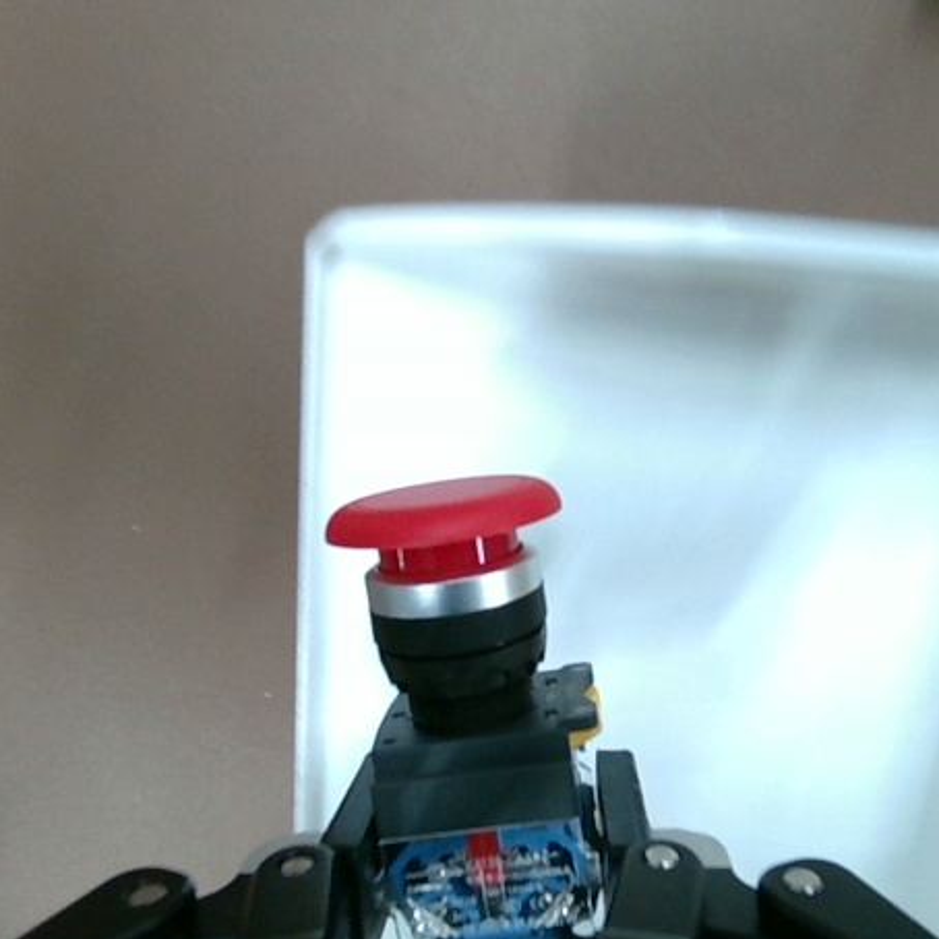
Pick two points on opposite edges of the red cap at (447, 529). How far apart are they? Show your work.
Real size ~ 3.5 cm
Endpoints: (335, 544), (542, 518)
Apparent size = sqrt((542 - 335)**2 + (544 - 518)**2) = 209 px
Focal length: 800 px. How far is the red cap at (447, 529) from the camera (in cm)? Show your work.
Distance from the camera = focal length * real size / apparent size = 800 * 3.5 / 209 = 13.4 cm
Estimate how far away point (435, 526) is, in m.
0.129
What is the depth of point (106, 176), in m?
0.315
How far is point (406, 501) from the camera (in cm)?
13.8
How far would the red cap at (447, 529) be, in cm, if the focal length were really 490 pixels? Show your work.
Distance from the camera = focal length * real size / apparent size = 490 * 3.5 / 209 = 8.2 cm
